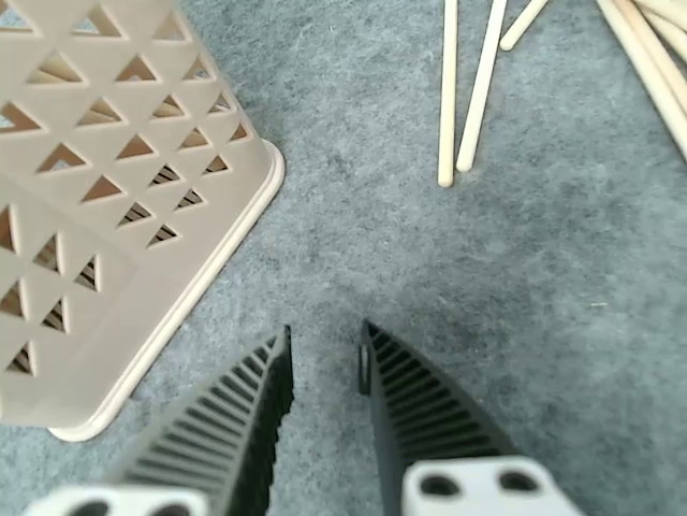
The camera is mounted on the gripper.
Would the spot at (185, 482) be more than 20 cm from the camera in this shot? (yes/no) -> No
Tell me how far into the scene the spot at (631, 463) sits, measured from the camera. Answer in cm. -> 12.9 cm
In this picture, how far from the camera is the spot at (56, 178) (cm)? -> 12.0 cm
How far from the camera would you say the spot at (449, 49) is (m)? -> 0.195 m
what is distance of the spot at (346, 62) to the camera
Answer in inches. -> 8.2 in
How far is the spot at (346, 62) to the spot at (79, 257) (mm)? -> 133 mm
